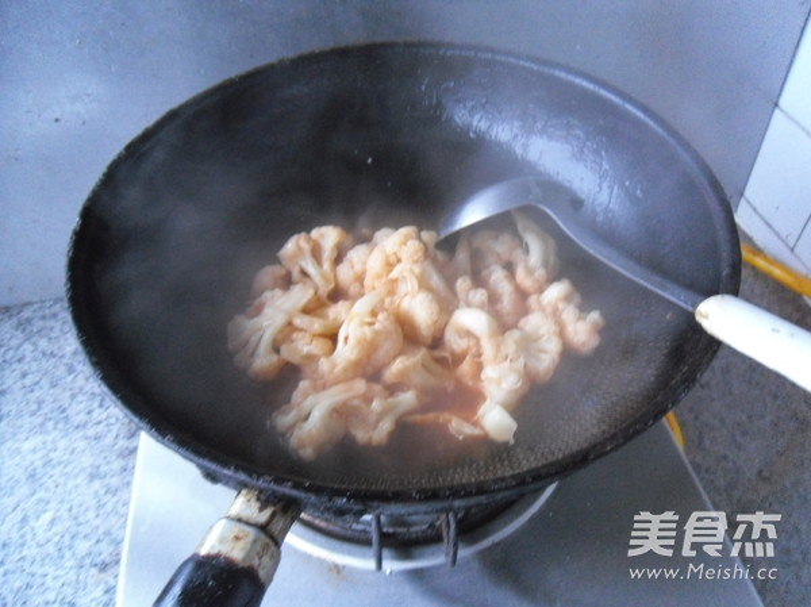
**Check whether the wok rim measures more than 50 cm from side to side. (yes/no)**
no

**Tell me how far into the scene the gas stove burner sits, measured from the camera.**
57.5 cm

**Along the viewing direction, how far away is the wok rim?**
45.2 cm

